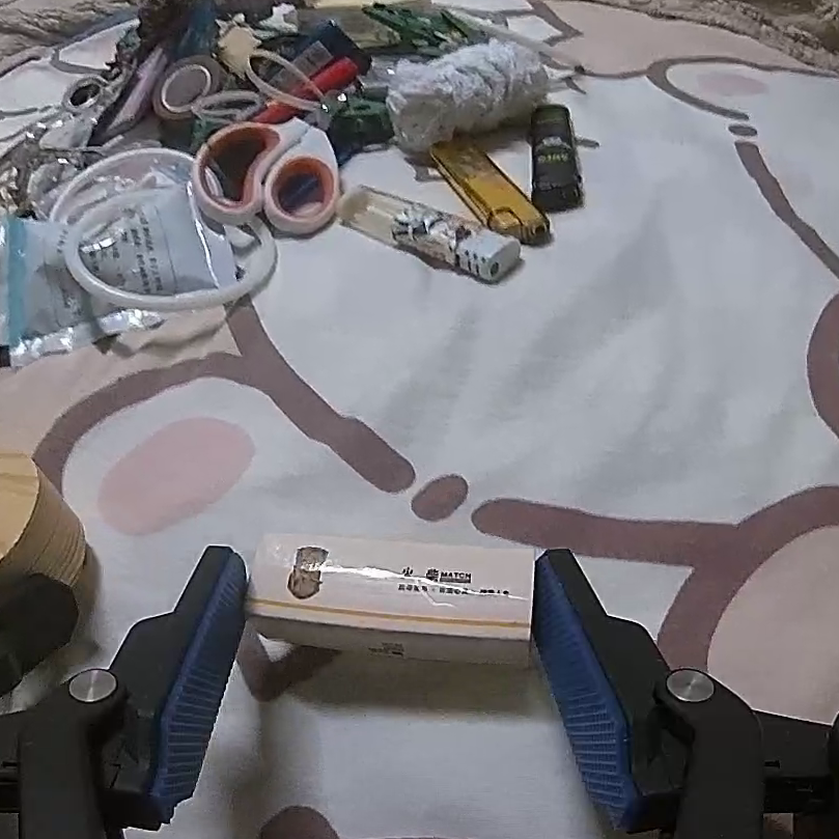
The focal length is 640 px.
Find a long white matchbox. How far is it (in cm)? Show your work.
Position in the image: (392, 599)
Opposite edges: (390, 655), (397, 539)
Span in the image = sqrt((397 - 390)**2 + (655 - 539)**2) = 116 px
Real span ~ 2.2 cm
Depth = focal length * real span / span in the image = 640 * 2.2 / 116 = 12.1 cm
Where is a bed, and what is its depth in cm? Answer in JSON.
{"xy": [695, 330], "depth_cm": 17.3}
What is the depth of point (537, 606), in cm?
11.0
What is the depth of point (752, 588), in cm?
11.9
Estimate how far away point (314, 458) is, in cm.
16.6
